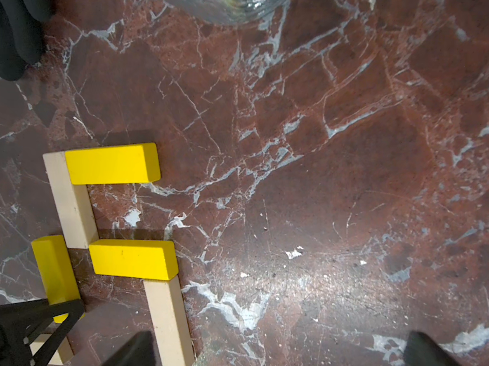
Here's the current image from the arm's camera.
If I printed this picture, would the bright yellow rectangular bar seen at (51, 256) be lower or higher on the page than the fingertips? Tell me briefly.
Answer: In the picture, the bright yellow rectangular bar seen at (51, 256) appears higher than the fingertips.
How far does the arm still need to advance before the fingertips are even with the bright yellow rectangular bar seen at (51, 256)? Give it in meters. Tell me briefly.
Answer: Looks like 0.163 meters.
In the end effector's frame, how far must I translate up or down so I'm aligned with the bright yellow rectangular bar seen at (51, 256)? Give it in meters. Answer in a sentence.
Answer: For the arm to point straight at the bright yellow rectangular bar seen at (51, 256), its up/down shift in gripper coordinates is 0.104 meters down.
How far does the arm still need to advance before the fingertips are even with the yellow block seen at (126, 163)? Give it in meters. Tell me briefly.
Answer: Looks like 0.152 meters.
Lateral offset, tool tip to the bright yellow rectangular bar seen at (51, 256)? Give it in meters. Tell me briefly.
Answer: Roughly 0.238 meters to the left.
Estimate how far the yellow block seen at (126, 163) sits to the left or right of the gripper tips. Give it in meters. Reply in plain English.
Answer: Roughly 0.129 meters to the left for the yellow block seen at (126, 163).
